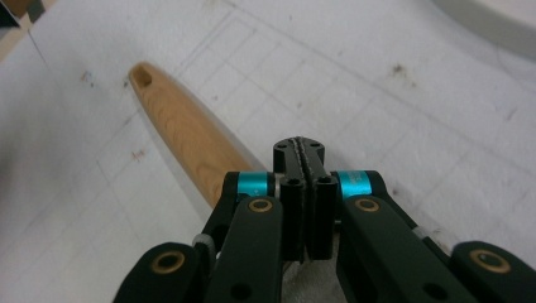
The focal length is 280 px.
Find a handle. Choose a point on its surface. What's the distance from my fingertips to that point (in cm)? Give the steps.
Where the fingertips would meet: at (289, 167), depth ≈ 11.2 cm
Handle: at (183, 134), depth ≈ 11.7 cm
Forward = object depth - fingertip depth = 11.7 - 11.2 = 0.5 cm
Right of the fingertips ≈ -4.4 cm
Down from the fingertips ≈ -1.4 cm
Total distance = sqrt(forward^2 + right^2 + down^2) = sqrt(0.5^2 + (-4.4)^2 + (-1.4)^2) = 4.6 cm
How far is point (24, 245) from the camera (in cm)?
16.3
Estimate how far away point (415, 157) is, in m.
0.101
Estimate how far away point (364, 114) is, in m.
0.114
